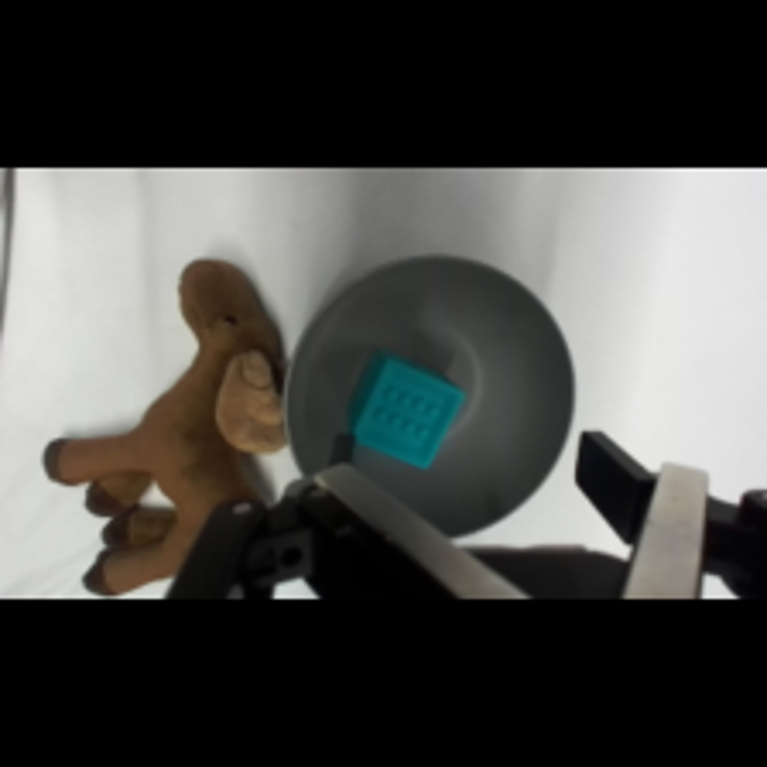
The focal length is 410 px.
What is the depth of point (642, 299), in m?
0.30
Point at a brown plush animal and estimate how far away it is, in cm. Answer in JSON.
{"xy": [179, 429], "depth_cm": 24.4}
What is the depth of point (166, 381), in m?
0.29
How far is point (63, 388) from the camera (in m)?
0.28
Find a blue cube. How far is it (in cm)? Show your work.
Position in the image: (409, 412)
Endpoints: (381, 455), (423, 369)
Size in pixels = √((423 − 381)² + (455 − 369)²) = 96 px
Physical size ≈ 5.9 cm
Depth = focal length × physical size ÷ size in pixels = 410 × 5.9 ÷ 96 = 25.2 cm
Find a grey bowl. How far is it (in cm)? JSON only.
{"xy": [498, 344], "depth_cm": 28.0}
